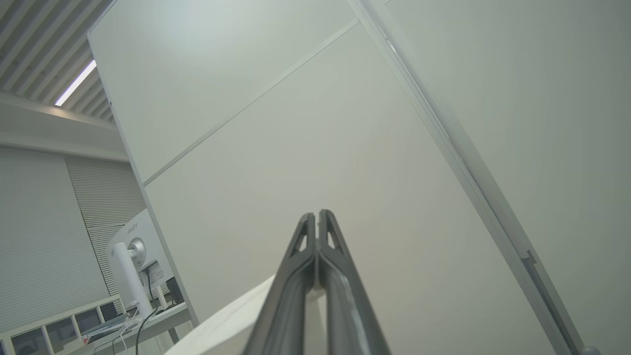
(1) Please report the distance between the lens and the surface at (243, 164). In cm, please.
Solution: About 75.2 cm.
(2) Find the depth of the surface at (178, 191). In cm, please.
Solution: Roughly 82.1 cm from the viewpoint.
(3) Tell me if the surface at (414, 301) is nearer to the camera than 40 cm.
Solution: No.
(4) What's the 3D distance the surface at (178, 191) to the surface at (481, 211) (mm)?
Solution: Roughly 900 mm in a straight line.
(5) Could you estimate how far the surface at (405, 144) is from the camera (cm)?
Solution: 62.2 cm or so.
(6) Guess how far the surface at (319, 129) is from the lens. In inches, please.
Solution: 27.1 in.
